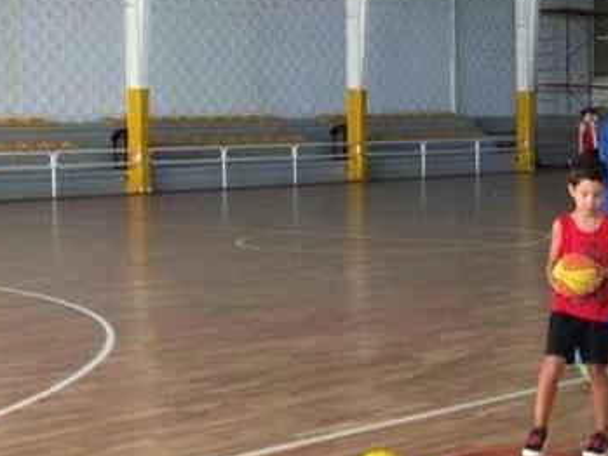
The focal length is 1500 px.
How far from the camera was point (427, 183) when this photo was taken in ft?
113

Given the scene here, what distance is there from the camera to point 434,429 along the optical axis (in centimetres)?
810

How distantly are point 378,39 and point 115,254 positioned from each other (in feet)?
69.3

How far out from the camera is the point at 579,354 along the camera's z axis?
7.20m

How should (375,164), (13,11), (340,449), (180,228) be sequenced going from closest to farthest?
1. (340,449)
2. (180,228)
3. (13,11)
4. (375,164)

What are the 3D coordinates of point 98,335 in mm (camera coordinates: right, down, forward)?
(-1581, 830, 11856)

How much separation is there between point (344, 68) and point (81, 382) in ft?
94.6

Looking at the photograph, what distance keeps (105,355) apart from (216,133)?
24.0 meters

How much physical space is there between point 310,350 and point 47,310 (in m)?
3.45

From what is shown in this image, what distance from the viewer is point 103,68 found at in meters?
33.4

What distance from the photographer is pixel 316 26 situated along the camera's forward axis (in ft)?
122

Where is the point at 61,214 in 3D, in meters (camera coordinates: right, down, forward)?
(-4.07, -0.22, 25.99)

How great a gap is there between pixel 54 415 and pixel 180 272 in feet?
24.8

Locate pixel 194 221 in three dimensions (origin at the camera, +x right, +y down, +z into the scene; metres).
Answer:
(-1.70, -0.10, 23.80)

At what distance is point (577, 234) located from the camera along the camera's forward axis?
7.03 metres

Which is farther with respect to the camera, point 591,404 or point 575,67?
point 575,67

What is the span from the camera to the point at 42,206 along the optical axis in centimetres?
2846

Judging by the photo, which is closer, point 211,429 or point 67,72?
point 211,429

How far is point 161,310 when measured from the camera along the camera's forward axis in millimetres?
13176

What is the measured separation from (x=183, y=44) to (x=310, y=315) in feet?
74.0

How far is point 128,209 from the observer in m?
27.1

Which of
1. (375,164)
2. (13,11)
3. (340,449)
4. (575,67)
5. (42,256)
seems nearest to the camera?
(340,449)

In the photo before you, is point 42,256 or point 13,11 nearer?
point 42,256
